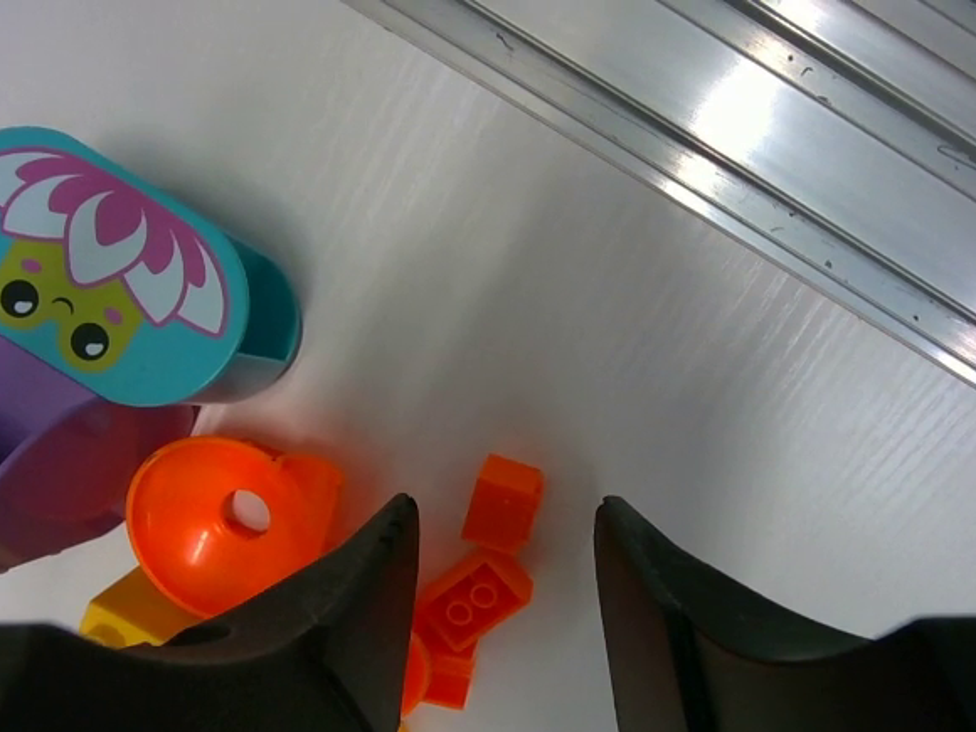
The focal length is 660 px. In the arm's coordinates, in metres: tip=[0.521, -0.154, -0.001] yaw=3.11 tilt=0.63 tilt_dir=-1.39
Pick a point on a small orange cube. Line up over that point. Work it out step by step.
Small orange cube: pixel (507, 498)
Where the gripper would land: (506, 510)
Gap right in the image ≈ 0.000 m
Gap up in the image ≈ 0.003 m
Image right, in the arm's axes = (cos(yaw), sin(yaw)) = (cos(3.11), sin(3.11)) = (-1.000, 0.032)
Image up, in the arm's axes = (-sin(yaw), cos(yaw)) = (-0.032, -1.000)
Move = gap right · image right + gap up · image up = 0.000 · (-1.000, 0.032) + 0.003 · (-0.032, -1.000) = (0.000, -0.003) m
Goal = tip + move = (0.521, -0.154) + (0.000, -0.003) = (0.521, -0.157) m
Length of the move = √(0.000² + (-0.003)²) = 0.003 m
Lined up to begin with (within 0.02 m)? 0.003 < 0.02, so yes
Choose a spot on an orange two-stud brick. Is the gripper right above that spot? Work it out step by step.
Orange two-stud brick: pixel (470, 604)
Where the gripper would land: (506, 510)
Gap right in the image ≈ -0.009 m
Gap up in the image ≈ -0.024 m
Image right, in the arm's axes = (cos(yaw), sin(yaw)) = (cos(3.11), sin(3.11)) = (-1.000, 0.032)
Image up, in the arm's axes = (-sin(yaw), cos(yaw)) = (-0.032, -1.000)
Move = gap right · image right + gap up · image up = -0.009 · (-1.000, 0.032) + (-0.024) · (-0.032, -1.000) = (0.010, 0.024) m
Goal = tip + move = (0.521, -0.154) + (0.010, 0.024) = (0.531, -0.130) m
Length of the move = √(0.010² + 0.024²) = 0.026 m
Lined up (within 0.02 m)? 0.026 ≥ 0.02, so no
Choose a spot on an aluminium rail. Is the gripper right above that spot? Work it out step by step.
Aluminium rail: pixel (776, 120)
Where the gripper would land: (506, 510)
Gap right in the image ≈ 0.058 m
Gap up in the image ≈ 0.086 m
Image right, in the arm's axes = (cos(yaw), sin(yaw)) = (cos(3.11), sin(3.11)) = (-1.000, 0.032)
Image up, in the arm's axes = (-sin(yaw), cos(yaw)) = (-0.032, -1.000)
Move = gap right · image right + gap up · image up = 0.058 · (-1.000, 0.032) + 0.086 · (-0.032, -1.000) = (-0.061, -0.084) m
Goal = tip + move = (0.521, -0.154) + (-0.061, -0.084) = (0.460, -0.238) m
Length of the move = √((-0.061)² + (-0.084)²) = 0.104 m
Lined up (within 0.02 m)? 0.104 ≥ 0.02, so no
